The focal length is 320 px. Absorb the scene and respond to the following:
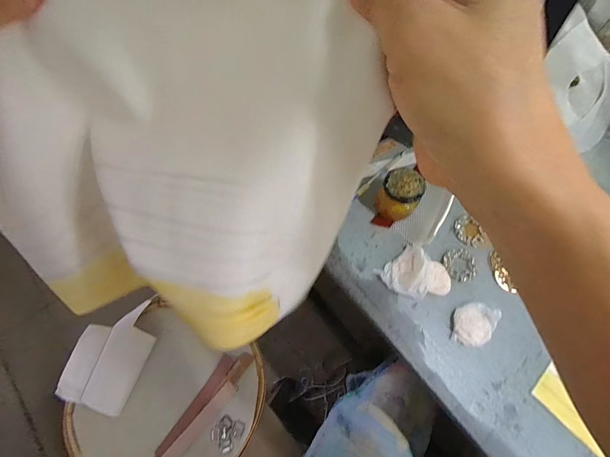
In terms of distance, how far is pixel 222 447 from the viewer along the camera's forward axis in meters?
0.571

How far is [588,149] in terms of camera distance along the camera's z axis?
57.8 centimetres

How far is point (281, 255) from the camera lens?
0.213 metres

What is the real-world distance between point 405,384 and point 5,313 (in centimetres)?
115.0

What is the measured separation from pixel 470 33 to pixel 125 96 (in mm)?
241

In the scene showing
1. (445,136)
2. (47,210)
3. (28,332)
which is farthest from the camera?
(28,332)

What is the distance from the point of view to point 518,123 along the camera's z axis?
11.2 cm

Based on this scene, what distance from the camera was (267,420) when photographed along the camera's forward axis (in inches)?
23.87

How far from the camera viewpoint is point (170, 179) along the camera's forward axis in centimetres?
21.8

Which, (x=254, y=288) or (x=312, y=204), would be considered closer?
(x=312, y=204)

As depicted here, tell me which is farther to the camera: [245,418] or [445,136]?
[245,418]

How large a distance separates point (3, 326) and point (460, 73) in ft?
4.435

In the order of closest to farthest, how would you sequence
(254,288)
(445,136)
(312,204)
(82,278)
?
1. (445,136)
2. (312,204)
3. (254,288)
4. (82,278)

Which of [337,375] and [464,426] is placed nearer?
[464,426]

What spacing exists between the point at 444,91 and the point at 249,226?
119 millimetres

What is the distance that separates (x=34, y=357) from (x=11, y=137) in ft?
3.814

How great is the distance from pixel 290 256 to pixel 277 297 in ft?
0.163

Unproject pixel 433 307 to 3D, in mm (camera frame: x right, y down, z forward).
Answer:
(183, 112, 459)

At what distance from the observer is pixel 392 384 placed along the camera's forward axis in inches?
23.43

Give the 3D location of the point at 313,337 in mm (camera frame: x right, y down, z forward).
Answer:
(29, 372, 1099)

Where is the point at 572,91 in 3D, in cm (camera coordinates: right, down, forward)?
(45.7, -23.4, 54.8)

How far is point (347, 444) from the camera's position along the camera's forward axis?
20.16 inches

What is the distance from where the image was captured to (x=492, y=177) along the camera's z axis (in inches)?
4.80
